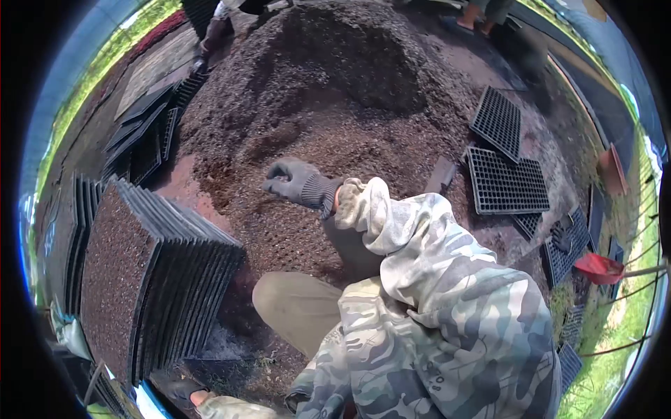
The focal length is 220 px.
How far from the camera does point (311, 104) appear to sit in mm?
743

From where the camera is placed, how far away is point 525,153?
887 millimetres

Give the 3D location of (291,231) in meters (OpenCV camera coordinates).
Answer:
(-0.198, 0.072, 0.739)

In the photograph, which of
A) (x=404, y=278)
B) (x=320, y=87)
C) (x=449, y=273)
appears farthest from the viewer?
(x=320, y=87)

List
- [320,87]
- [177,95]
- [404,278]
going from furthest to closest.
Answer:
[177,95]
[320,87]
[404,278]

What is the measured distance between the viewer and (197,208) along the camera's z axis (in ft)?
2.470

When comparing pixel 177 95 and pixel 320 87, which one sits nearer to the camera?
pixel 320 87

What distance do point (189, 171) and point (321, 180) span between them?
865 mm

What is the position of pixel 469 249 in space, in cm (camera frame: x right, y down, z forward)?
(15.9, 5.0, 24.8)

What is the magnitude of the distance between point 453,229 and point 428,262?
6.7cm

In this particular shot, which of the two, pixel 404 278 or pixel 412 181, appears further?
pixel 412 181

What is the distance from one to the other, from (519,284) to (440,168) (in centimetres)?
74.8

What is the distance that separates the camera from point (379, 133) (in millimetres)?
819

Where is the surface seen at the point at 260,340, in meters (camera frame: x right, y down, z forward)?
(-0.336, 0.498, 0.667)

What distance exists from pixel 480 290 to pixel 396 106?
793 mm

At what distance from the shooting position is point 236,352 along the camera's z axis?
2.131 feet

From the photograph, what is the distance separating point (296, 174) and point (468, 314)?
0.988 feet

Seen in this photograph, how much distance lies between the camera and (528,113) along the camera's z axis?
37.89 inches

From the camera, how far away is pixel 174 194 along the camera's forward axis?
76.4 centimetres

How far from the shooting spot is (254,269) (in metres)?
0.709

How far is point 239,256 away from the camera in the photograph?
2.277 feet

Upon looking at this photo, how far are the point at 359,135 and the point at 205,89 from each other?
32.87 inches
